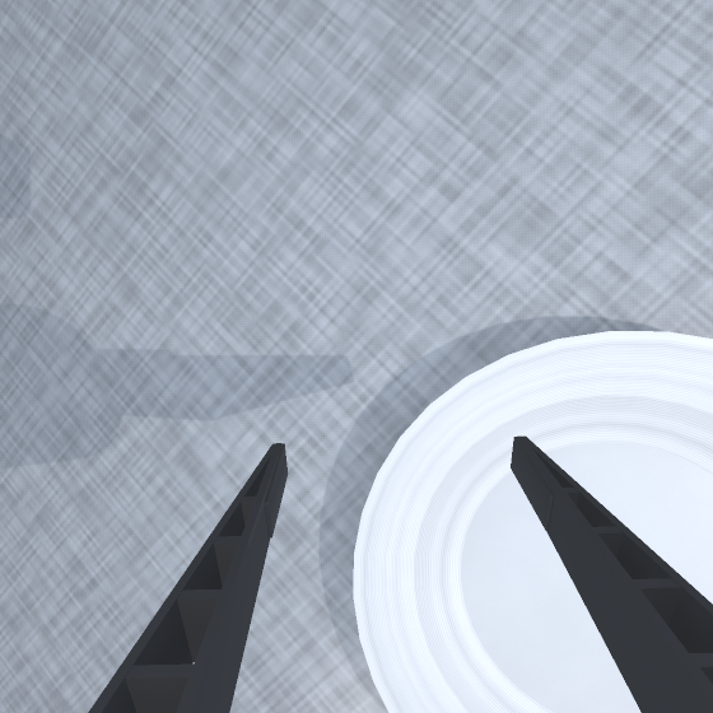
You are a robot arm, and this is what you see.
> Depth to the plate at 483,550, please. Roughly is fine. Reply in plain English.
Close to 195mm.
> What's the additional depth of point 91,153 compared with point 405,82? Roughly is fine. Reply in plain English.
Something like 42mm.
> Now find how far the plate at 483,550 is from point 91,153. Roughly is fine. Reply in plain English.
~301mm
